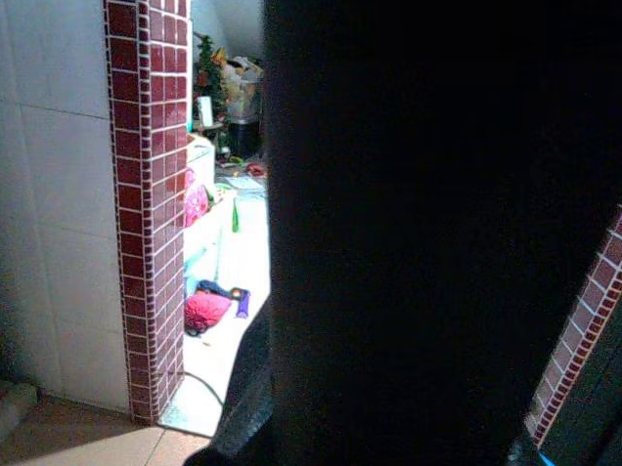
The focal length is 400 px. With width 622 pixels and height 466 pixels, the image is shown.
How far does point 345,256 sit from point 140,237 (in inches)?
31.82

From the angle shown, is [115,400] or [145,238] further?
[115,400]

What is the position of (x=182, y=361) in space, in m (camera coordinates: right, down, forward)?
(-0.358, 0.359, 1.105)

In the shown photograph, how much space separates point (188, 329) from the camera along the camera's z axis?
1317mm

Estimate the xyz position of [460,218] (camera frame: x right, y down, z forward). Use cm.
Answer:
(2.3, -0.2, 6.0)

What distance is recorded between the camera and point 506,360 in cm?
6.5

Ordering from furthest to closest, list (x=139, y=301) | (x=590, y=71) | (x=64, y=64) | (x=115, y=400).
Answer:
(x=115, y=400) > (x=139, y=301) > (x=64, y=64) > (x=590, y=71)

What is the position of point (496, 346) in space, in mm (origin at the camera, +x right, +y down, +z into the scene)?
(30, 18, 64)

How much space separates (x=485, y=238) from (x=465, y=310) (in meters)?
0.012

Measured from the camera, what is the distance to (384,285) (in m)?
0.063

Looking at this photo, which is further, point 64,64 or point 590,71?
point 64,64

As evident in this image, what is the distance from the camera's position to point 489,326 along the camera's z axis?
6.3 centimetres

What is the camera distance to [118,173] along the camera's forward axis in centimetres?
74.9

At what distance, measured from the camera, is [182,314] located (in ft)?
3.427

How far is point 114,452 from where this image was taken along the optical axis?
91.6 cm

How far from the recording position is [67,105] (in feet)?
2.380

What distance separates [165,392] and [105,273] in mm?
367

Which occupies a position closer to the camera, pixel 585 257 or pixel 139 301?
pixel 585 257

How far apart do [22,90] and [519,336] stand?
36.24 inches

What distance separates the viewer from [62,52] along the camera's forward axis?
2.260ft

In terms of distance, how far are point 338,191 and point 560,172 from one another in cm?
3.2

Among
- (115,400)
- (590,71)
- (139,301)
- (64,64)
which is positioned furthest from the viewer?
(115,400)

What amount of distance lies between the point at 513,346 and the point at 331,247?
3.4cm
